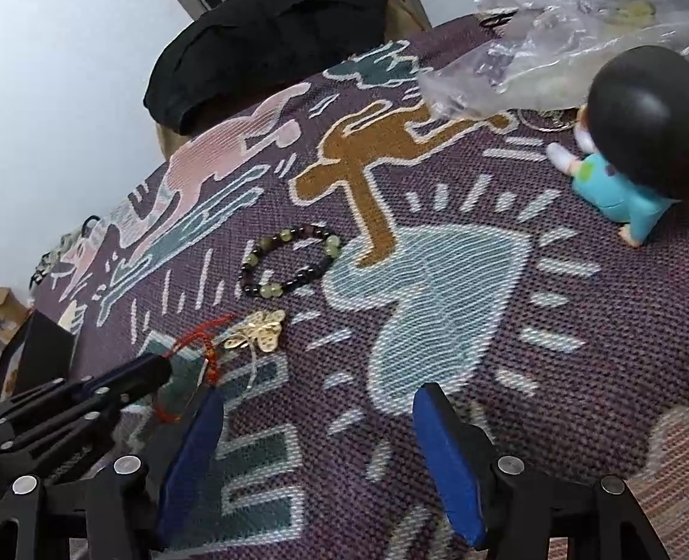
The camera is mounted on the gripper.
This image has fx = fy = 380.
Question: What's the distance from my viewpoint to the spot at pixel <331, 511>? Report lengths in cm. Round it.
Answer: 13 centimetres, roughly.

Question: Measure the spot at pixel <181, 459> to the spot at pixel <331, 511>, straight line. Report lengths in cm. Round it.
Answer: Approximately 8 centimetres.

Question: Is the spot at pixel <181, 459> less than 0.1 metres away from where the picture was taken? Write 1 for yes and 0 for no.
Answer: 1

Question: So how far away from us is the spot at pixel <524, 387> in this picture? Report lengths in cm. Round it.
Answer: Close to 13 centimetres.

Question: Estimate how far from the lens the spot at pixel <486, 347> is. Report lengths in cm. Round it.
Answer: About 15 centimetres from the camera.

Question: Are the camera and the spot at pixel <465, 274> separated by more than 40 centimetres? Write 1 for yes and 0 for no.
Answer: 0

